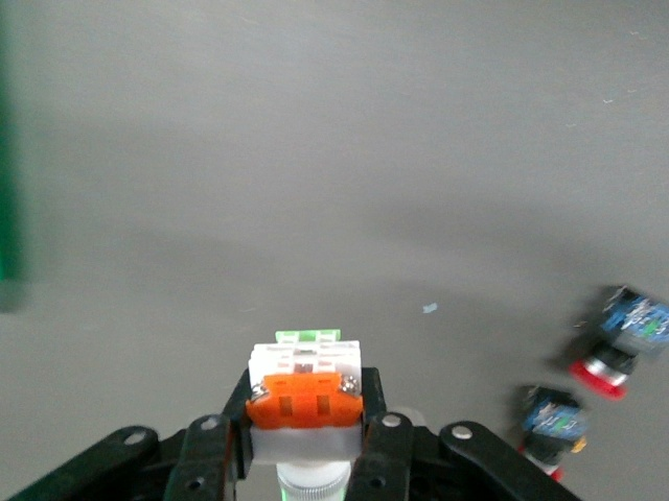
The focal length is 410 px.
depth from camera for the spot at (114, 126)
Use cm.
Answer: 30.9 centimetres from the camera.
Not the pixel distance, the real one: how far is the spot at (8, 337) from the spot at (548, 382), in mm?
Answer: Around 504 millimetres.
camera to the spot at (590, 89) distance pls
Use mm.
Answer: 254 millimetres or so.
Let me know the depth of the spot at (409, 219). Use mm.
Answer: 299 millimetres.
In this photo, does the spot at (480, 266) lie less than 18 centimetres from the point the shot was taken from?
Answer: No
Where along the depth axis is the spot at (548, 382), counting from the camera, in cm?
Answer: Its depth is about 32.7 centimetres.
